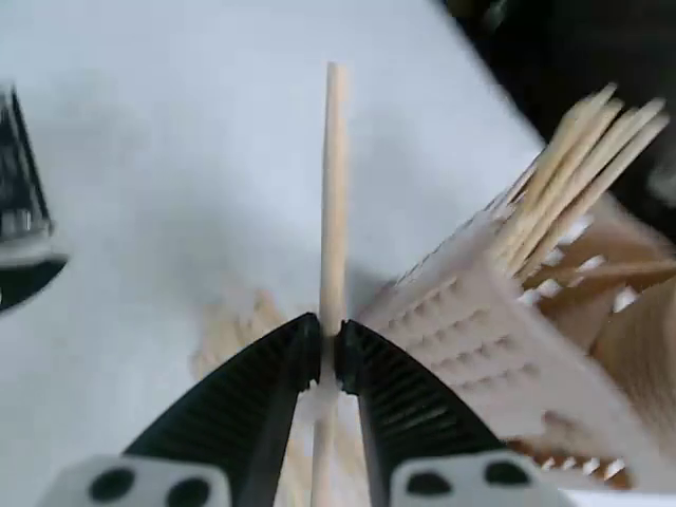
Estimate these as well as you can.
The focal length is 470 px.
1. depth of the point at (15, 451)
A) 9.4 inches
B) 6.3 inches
A)
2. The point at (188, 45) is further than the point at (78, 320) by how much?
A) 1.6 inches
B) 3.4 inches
B)
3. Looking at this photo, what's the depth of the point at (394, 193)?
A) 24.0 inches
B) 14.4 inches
B)
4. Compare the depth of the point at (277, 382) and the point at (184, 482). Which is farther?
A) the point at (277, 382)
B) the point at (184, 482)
A)
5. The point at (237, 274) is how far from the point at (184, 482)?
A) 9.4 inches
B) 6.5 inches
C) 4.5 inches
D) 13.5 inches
A)
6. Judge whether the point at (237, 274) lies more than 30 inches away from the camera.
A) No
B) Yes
A)
